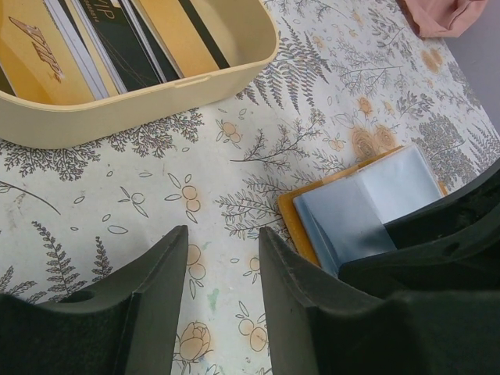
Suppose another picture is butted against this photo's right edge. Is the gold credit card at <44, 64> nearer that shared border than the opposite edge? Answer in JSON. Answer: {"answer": "no"}
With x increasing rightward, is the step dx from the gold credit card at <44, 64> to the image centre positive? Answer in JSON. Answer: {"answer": "yes"}
